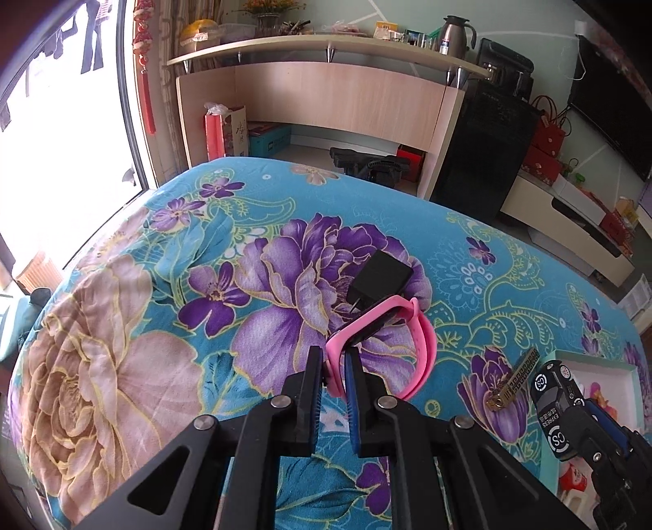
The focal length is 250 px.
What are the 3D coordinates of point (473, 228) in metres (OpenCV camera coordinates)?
(0.200, -0.082, 0.303)

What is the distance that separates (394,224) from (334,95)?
1181 millimetres

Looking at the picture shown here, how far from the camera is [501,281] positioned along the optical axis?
0.250 metres

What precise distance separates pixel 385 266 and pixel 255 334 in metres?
0.124

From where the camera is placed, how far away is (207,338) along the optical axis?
0.598 feet

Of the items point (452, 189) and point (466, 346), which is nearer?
point (466, 346)

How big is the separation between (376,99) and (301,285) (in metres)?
1.234

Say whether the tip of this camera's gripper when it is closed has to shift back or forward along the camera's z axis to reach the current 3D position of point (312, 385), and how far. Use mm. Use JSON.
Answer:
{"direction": "back", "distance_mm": 39}

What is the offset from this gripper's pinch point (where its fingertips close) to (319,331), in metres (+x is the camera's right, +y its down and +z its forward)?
(-0.009, 0.000, 0.067)

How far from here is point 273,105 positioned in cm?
114.7

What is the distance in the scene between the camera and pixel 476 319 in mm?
218

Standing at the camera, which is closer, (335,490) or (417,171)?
(335,490)

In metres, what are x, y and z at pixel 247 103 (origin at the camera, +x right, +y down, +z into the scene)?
(-0.506, -1.116, 1.158)

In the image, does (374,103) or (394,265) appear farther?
(374,103)

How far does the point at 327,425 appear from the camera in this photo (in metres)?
0.152

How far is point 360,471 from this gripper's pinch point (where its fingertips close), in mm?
88

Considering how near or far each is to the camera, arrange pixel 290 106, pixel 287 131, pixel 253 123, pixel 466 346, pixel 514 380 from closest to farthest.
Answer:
1. pixel 514 380
2. pixel 466 346
3. pixel 290 106
4. pixel 253 123
5. pixel 287 131

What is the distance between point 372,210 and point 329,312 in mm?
163

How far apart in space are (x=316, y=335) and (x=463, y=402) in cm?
13.4

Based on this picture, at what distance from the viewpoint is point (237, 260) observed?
0.229 metres

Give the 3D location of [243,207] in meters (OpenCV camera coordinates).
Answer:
(-0.109, -0.100, 0.290)

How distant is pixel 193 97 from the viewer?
0.845m

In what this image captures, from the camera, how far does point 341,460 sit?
0.445ft

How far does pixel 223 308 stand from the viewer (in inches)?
7.88

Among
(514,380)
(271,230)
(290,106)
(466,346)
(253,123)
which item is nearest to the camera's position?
(514,380)

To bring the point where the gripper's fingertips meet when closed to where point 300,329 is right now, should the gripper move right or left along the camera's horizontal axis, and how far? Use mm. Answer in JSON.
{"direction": "left", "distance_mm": 24}

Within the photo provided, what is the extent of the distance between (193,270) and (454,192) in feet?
3.961
